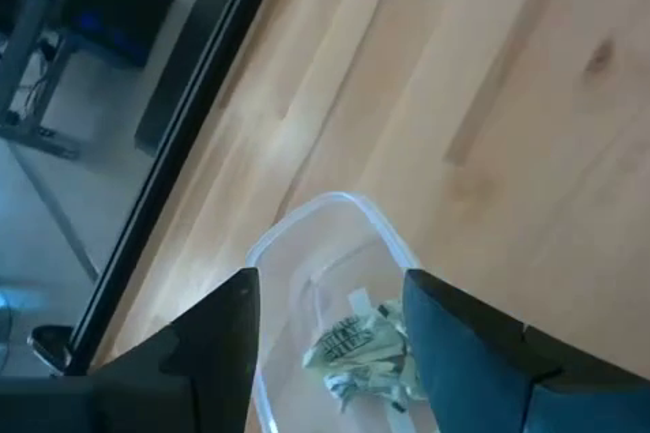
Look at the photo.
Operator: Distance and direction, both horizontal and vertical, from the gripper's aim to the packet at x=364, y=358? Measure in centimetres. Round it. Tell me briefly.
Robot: That's 2 centimetres to the right and 8 centimetres down.
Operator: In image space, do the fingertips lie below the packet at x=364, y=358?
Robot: No.
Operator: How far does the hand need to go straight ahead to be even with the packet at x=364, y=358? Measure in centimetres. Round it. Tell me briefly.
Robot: The packet at x=364, y=358: 8 centimetres.
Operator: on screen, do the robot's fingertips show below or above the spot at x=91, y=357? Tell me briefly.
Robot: In the image, the robot's fingertips are above the spot at x=91, y=357.
